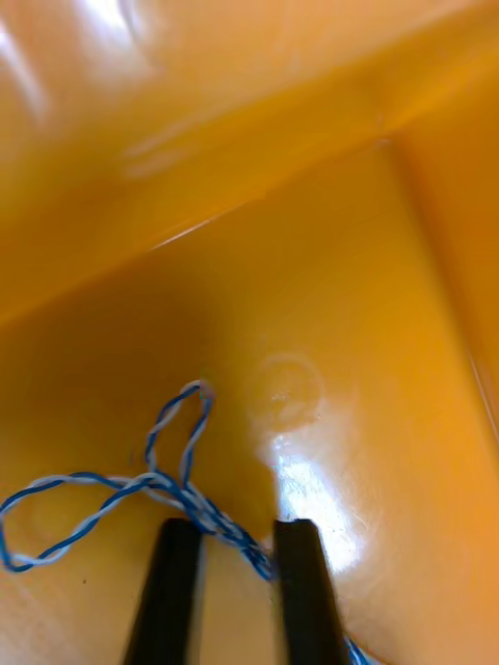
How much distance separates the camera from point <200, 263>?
Around 10.1 centimeters

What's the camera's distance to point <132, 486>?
Around 10.5 centimeters

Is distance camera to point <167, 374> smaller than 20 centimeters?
Yes

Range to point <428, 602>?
Around 13.4 centimeters

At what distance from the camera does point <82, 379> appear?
Around 9.8 centimeters

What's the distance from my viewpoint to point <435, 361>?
Around 12.1 centimeters

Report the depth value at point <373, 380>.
Around 11.7 centimeters

